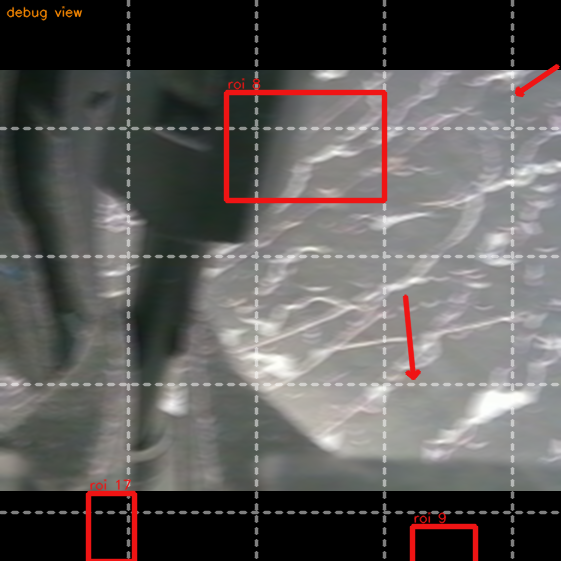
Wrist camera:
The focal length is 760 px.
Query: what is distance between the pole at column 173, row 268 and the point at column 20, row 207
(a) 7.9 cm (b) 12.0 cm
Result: a
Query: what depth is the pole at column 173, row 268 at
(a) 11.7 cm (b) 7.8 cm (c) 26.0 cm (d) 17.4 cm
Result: a
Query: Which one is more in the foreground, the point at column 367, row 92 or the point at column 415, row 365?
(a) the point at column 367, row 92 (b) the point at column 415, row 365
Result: b
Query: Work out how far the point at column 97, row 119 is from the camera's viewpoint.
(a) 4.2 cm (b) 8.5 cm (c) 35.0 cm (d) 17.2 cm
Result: d
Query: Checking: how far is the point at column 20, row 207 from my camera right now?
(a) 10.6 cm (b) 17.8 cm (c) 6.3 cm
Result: b
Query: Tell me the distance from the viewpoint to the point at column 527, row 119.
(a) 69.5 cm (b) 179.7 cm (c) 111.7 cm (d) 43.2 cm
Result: d
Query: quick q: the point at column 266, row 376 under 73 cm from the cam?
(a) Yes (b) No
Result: a
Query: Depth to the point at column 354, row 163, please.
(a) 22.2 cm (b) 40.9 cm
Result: b
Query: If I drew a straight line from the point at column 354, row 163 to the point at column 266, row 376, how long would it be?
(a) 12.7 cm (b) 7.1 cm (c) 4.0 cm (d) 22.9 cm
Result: a
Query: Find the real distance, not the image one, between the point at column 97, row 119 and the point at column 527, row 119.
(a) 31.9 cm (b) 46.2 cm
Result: a
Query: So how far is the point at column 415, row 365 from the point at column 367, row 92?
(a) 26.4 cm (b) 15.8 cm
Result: b
